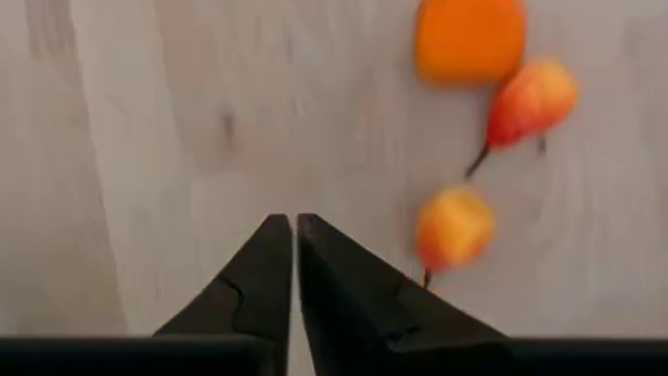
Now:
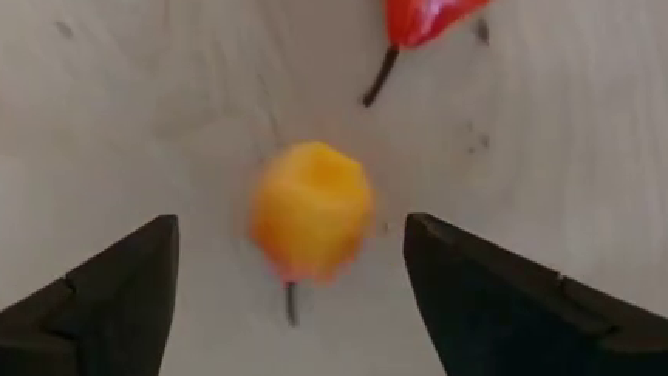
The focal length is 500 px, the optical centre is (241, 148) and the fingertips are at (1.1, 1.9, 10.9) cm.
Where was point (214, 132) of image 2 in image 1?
[371, 176]
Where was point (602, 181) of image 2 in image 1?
[611, 248]
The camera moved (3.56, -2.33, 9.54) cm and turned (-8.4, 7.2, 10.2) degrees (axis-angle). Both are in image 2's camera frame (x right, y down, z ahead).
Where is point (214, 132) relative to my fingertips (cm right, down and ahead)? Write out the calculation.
Match in image 1: (371, 176)
Lens distortion: small
Corrected for the turn = (371, 176) rotated by (8.4, -7.2, -10.2) degrees = (303, 85)
Shift in x = 303 − 214 = 89 px
Pixels from centre = 303 − 241 = 62 px
Depth = (focal length × move right − pixels from centre × move ahead) / shift = (500 × 3.56 − 62 × 9.54) / 89 = (1780 − 591.48) / 89 = 1188.52 / 89 = 13.4 cm
Right of the camera = (x − centre x) × depth / focal length = (214 − 241) × 13.4 / 500 = -0.7 cm
Down from the camera = (y − centre y) × depth / focal length = (132 − 148) × 13.4 / 500 = -0.4 cm
From the fingertips = (right, down, depth) − fingertips = (-0.7, -0.4, 13.4) − (1.1, 1.9, 10.9) = (-1.8, -2.3, 2.5) cm
Would closing now pinch that exact spot? no
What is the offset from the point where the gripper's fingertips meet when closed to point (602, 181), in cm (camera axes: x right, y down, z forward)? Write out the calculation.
Match in image 1: (611, 248)
Lens distortion: small
Corrected for the turn = (611, 248) rotated by (8.4, -7.2, -10.2) degrees = (524, 113)
Shift in x = 524 − 602 = -78 px
Pixels from centre = 524 − 241 = 283 px
Depth = (focal length × move right − pixels from centre × move ahead) / shift = (500 × 3.56 − 283 × 9.54) / (-78) = (1780 − 2699.82) / (-78) = -919.82 / (-78) = 11.8 cm
Right of the camera = (x − centre x) × depth / focal length = (602 − 241) × 11.8 / 500 = 8.5 cm
Down from the camera = (y − centre y) × depth / focal length = (181 − 148) × 11.8 / 500 = 0.8 cm
From the fingertips = (right, down, depth) − fingertips = (8.5, 0.8, 11.8) − (1.1, 1.9, 10.9) = (7.4, -1.1, 0.9) cm
Would closing now pinch that exact spot? no
